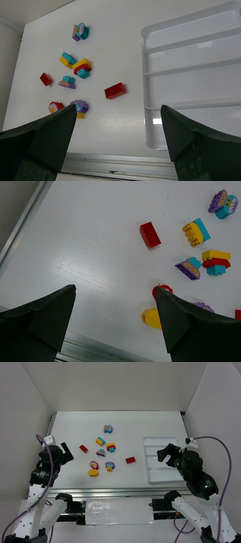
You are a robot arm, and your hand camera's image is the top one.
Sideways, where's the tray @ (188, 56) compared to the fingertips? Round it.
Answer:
19 cm right
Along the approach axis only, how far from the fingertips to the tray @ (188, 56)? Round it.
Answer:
approx. 26 cm
